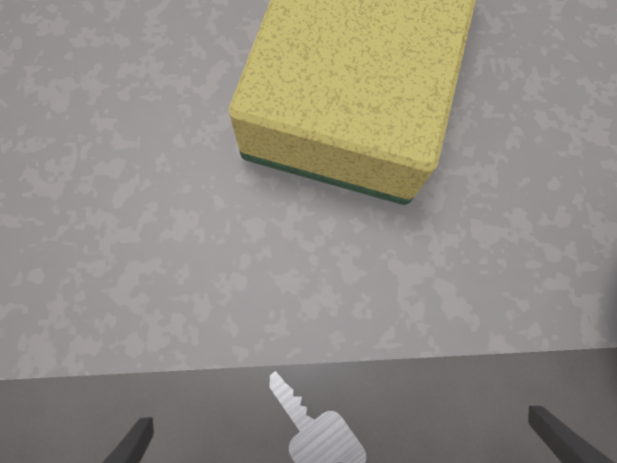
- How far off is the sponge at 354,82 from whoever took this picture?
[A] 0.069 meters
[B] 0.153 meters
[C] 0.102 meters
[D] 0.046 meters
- B
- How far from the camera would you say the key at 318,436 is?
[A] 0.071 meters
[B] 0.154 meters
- B
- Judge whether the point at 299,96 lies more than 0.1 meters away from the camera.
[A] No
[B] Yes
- B
